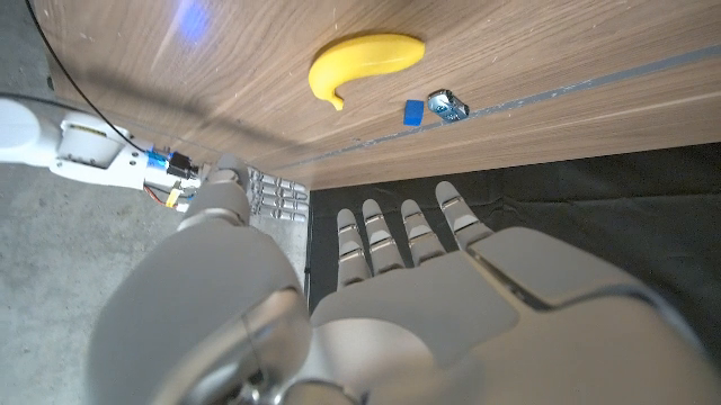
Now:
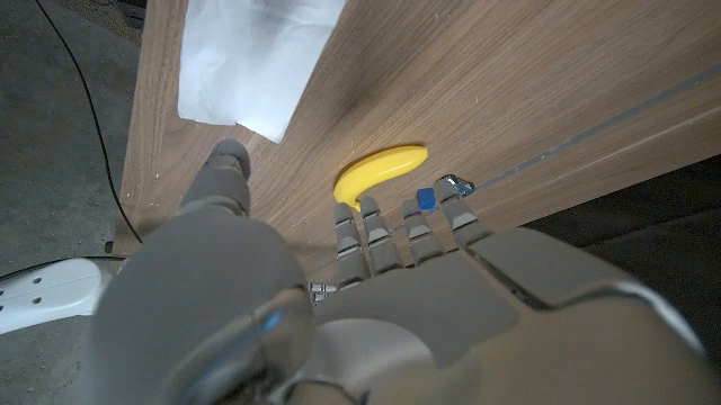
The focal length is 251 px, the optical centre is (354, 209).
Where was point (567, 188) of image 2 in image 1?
[565, 139]
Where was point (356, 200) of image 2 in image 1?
[335, 94]
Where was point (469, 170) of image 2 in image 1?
[469, 90]
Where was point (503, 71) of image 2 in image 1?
out of view
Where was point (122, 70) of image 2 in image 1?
out of view
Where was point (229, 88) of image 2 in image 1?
out of view
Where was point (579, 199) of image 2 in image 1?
[572, 154]
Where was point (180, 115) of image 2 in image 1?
out of view
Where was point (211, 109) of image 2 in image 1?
out of view
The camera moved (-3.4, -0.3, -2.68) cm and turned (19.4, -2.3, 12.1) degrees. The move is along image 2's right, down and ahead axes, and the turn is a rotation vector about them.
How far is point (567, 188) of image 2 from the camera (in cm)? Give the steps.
In image 1: (565, 139)
Lens distortion: small
Corrected for the turn = (565, 139) rotated by (-19.4, 2.3, -12.1) degrees = (558, 182)
Shift in x = 558 - 567 = -9 px, too small to triangulate
Depth by eye ≈ 47.9 cm
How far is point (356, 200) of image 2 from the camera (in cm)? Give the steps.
In image 1: (335, 94)
Lens distortion: small, but non-square pixels can throw off triangulation
Depth by eye ≈ 41.4 cm
